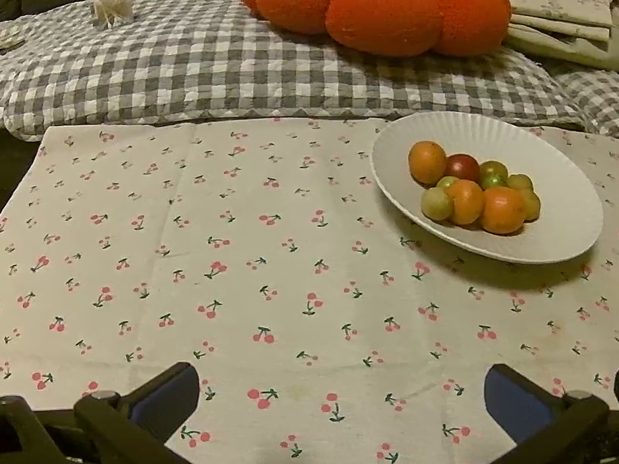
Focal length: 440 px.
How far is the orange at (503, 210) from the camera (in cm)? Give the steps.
Real size ≈ 3.8 cm
Endpoints: (501, 234), (506, 187)
Size in the image = √((506 − 501)² + (234 − 187)²) = 47 px
Distance from the camera = focal length × real size / size in the image = 440 × 3.8 / 47 = 35.6 cm
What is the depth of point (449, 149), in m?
0.42
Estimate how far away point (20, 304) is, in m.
0.27
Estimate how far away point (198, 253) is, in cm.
32.5
